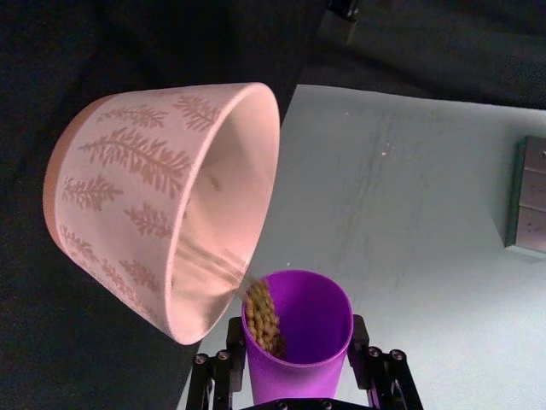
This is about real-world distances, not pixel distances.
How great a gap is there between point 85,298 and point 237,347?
0.111 meters

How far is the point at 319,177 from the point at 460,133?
13.91 inches

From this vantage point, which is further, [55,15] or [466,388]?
[466,388]

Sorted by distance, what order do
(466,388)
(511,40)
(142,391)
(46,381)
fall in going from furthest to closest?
(511,40) → (466,388) → (142,391) → (46,381)

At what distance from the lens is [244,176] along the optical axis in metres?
0.229

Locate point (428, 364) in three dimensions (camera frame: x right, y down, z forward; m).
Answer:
(0.305, 0.310, 0.651)

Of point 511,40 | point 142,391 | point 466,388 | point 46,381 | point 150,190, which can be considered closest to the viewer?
point 150,190

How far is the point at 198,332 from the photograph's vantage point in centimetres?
16.6

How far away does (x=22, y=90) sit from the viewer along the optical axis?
127 millimetres

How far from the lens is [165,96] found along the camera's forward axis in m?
0.145

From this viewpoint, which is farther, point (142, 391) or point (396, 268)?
point (396, 268)

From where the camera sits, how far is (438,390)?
0.634m

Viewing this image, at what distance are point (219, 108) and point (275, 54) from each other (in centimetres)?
31.3

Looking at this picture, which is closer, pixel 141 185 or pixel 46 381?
pixel 141 185

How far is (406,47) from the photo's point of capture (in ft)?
2.463

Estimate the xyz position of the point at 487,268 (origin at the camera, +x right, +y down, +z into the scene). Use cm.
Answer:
(44.9, 13.2, 69.5)

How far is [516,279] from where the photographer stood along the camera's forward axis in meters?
0.682

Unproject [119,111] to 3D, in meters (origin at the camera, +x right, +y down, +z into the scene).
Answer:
(-0.065, -0.040, 0.143)

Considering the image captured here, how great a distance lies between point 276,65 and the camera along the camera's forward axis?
1.361ft

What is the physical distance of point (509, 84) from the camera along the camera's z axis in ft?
2.363

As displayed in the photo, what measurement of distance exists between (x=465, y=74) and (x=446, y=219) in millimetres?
323

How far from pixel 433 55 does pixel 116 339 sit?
811mm

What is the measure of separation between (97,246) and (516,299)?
0.795 m
